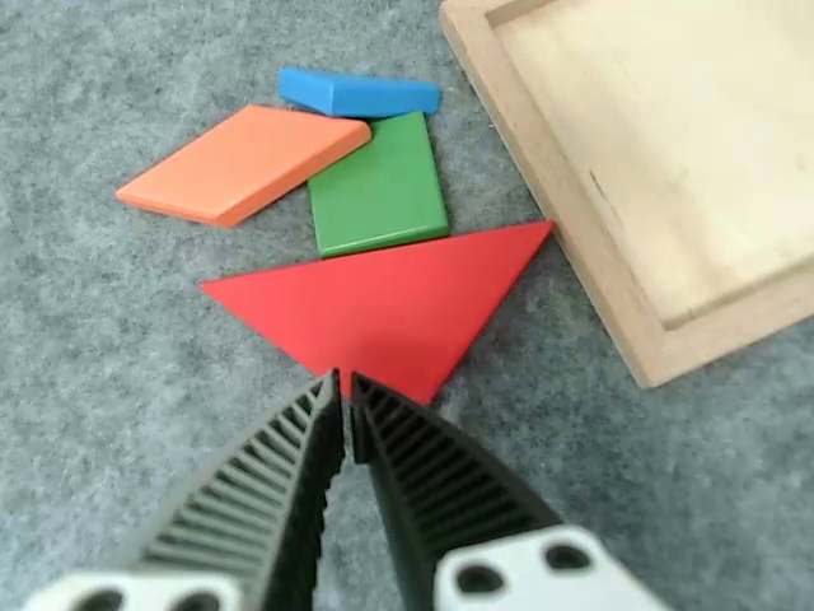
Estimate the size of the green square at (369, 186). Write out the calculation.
Real size ≈ 3.6 cm
Edge pixels: (310, 198), (435, 173)
Apparent size = √((435 − 310)² + (198 − 173)²) = 127 px
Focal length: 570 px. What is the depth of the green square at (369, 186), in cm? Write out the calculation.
Depth = focal length × real size / apparent size = 570 × 3.6 / 127 = 16.2 cm
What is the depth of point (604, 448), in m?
0.146
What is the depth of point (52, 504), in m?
0.156
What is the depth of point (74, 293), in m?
0.170
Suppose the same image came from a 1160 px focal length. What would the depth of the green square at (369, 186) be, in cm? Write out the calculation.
Depth = focal length × real size / apparent size = 1160 × 3.6 / 127 = 32.9 cm
